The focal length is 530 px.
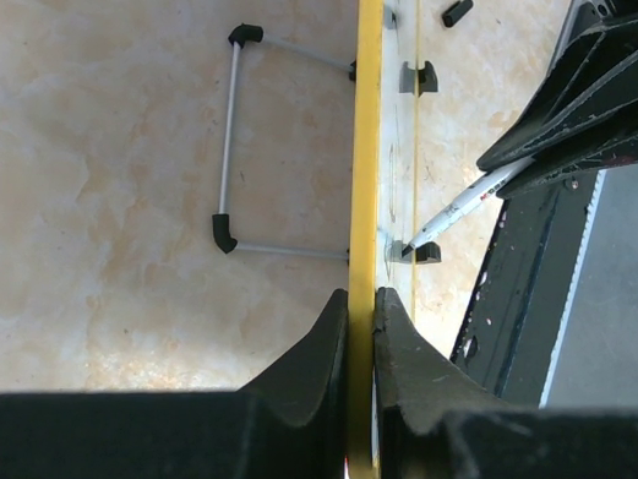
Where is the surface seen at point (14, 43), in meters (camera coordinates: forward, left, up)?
(0.302, 0.167, 0.108)

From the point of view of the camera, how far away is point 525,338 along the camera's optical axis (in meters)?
0.491

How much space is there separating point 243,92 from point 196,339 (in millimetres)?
168

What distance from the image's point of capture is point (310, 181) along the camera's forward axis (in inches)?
15.25

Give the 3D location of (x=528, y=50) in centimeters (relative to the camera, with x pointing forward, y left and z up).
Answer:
(54.4, -22.4, 20.2)

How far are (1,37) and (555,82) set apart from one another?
293 mm

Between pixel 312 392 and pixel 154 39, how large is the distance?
1.049 ft

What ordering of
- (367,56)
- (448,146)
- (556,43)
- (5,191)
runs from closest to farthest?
(367,56) < (5,191) < (448,146) < (556,43)

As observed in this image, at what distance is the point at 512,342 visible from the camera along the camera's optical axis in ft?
1.583

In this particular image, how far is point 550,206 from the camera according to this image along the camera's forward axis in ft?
1.741

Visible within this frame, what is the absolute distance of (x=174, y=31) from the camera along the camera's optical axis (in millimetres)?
348

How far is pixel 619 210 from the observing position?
1.966ft

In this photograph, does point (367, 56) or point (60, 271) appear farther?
point (60, 271)

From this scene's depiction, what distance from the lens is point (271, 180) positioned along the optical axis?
1.222 feet

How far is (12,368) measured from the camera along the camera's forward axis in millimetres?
288

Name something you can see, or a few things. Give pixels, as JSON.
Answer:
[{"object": "wire stand", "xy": [228, 150]}]

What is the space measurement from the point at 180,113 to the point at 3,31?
101 mm
